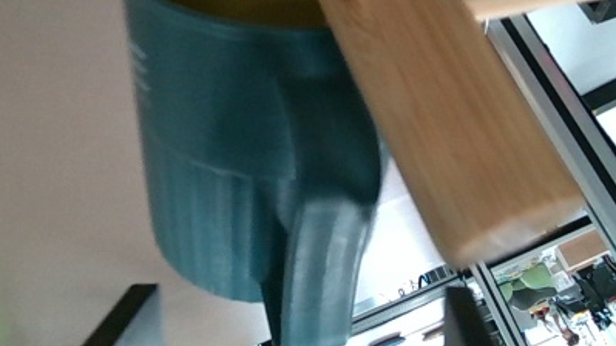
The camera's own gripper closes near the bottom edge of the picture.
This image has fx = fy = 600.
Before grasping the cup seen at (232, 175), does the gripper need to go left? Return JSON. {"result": true}
